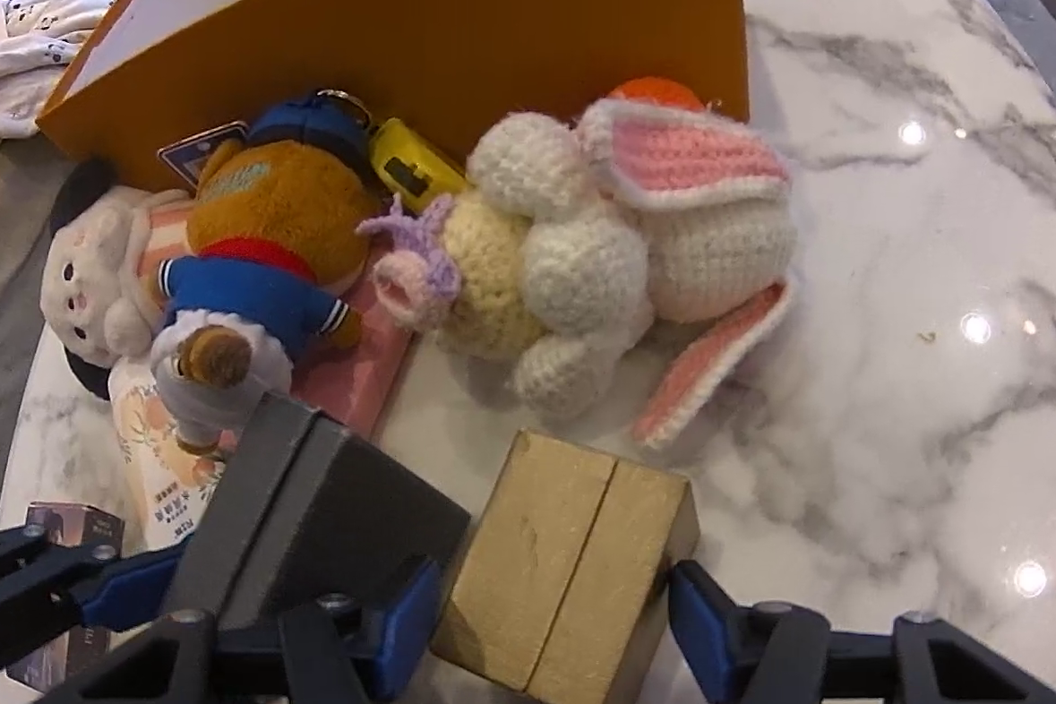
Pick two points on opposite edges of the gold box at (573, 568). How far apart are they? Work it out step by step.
Real span ≈ 5.3 cm
Edge pixels: (524, 693), (618, 459)
Span in the image = √((618 - 524)² + (693 - 459)²) = 252 px
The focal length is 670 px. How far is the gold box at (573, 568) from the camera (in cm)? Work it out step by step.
Depth = focal length × real span / span in the image = 670 × 5.3 / 252 = 14.1 cm
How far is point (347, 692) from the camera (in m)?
0.072
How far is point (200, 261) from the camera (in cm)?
19.5
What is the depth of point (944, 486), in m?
0.182
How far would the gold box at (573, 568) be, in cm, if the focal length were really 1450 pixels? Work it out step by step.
Depth = focal length × real span / span in the image = 1450 × 5.3 / 252 = 30.5 cm
